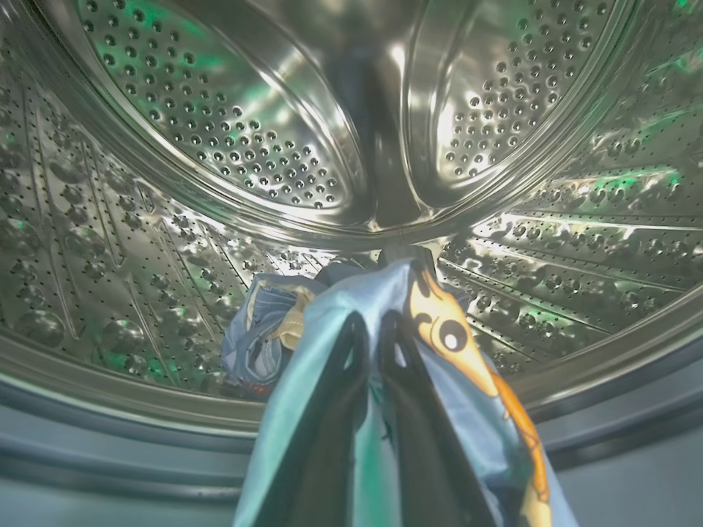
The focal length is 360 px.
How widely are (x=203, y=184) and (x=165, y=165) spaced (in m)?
0.04

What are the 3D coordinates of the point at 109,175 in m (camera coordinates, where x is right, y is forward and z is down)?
(-0.211, 0.333, -0.077)

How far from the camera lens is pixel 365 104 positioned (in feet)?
1.10

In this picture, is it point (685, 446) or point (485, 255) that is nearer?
point (685, 446)

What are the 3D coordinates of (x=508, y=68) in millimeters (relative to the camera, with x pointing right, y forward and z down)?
(146, 328, -183)

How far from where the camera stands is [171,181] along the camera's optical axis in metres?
0.39

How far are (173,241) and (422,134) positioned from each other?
10.25 inches

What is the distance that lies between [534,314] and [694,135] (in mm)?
174

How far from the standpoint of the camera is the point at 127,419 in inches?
6.48

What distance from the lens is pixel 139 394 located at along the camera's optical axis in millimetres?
176

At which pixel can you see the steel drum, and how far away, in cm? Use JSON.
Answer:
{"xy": [209, 110], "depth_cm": 35.9}

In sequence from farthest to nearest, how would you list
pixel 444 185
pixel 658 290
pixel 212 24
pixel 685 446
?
1. pixel 444 185
2. pixel 212 24
3. pixel 658 290
4. pixel 685 446

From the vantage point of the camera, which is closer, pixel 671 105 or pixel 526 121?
pixel 671 105

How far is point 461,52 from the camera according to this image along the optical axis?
31.2cm

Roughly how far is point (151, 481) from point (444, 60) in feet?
1.17

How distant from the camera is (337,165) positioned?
1.273 feet

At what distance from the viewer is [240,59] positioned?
321 mm

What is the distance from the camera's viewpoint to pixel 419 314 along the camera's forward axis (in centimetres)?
9.1
